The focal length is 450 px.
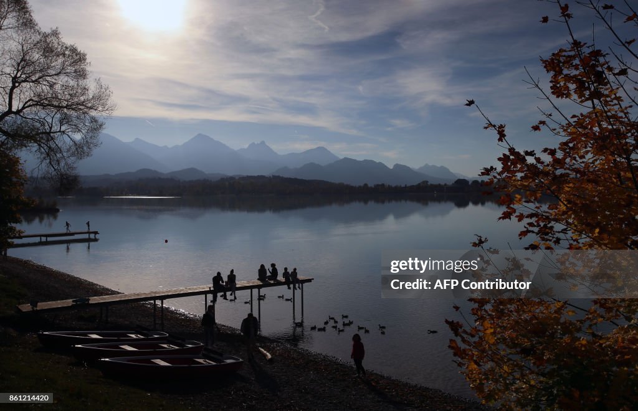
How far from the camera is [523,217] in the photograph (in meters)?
7.57

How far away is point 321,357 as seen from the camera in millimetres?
25656

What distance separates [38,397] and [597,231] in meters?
13.2

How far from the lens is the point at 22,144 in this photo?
24.8 m

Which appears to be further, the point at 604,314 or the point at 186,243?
the point at 186,243

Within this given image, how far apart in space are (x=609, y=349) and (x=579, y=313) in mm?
28311

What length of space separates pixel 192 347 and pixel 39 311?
926 cm

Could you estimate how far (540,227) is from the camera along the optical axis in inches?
290

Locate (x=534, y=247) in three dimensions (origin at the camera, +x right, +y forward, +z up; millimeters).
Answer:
(3454, 7188, -673)

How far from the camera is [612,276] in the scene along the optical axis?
22.5 feet

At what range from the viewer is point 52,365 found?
15867mm

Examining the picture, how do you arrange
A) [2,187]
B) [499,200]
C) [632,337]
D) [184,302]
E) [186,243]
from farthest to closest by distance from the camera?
[186,243] > [184,302] > [2,187] > [499,200] > [632,337]

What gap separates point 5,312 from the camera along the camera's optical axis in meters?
22.6

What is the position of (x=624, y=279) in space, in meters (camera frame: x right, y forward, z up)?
(4.66, 6.85, -1.13)

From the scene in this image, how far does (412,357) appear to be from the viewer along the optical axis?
25.9m

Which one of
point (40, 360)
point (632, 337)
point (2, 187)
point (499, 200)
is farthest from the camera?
point (2, 187)

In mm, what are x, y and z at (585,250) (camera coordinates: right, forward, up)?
(4415, 7430, -737)

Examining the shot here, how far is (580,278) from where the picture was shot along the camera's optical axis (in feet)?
25.0

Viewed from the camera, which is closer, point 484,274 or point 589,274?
point 589,274

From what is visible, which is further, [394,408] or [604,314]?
[394,408]

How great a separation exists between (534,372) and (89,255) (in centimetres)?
6974

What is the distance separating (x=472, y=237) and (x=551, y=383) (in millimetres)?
76252

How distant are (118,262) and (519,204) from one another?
60.6 meters
